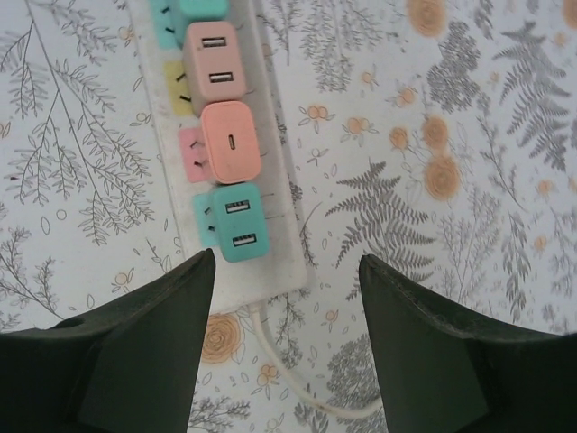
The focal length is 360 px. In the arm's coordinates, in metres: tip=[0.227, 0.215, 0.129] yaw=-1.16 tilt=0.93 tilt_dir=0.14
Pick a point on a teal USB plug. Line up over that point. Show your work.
Teal USB plug: at (229, 212)
Where the gripper would land: (257, 251)
Offset right in the picture ≈ -0.016 m
Offset up in the picture ≈ 0.021 m
Picture right, in the arm's axes = (cos(yaw), sin(yaw)) = (cos(-1.16), sin(-1.16)) = (0.399, -0.917)
Picture up, in the arm's axes = (-sin(yaw), cos(yaw)) = (0.917, 0.399)
Move = offset right · picture right + offset up · picture up = -0.016 · (0.399, -0.917) + 0.021 · (0.917, 0.399) = (0.013, 0.023) m
New position = tip + move = (0.227, 0.215) + (0.013, 0.023) = (0.240, 0.238) m
Distance to move = √(0.013² + 0.023²) = 0.026 m
Lined up already (within 0.02 m)? 0.026 ≥ 0.02, so no
